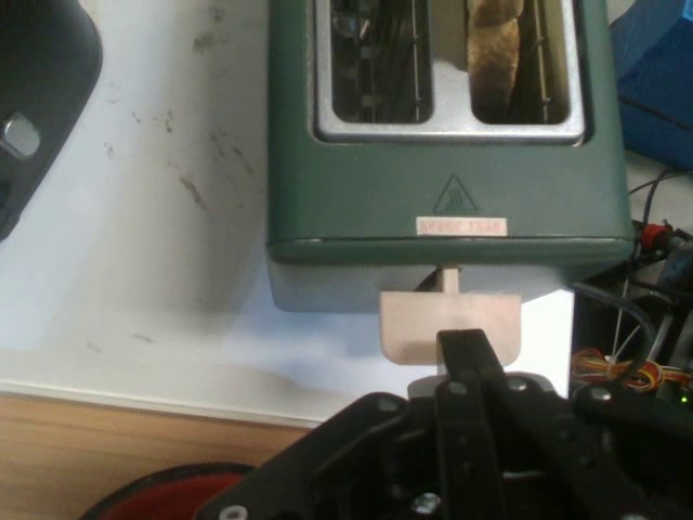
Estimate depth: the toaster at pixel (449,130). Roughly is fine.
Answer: 0.22 m.
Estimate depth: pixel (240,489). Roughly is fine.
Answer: 0.11 m.
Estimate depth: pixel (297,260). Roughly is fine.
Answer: 0.22 m.
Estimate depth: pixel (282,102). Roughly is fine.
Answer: 0.22 m.
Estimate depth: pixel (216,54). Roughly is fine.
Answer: 0.39 m.
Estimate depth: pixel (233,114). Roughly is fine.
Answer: 0.38 m.
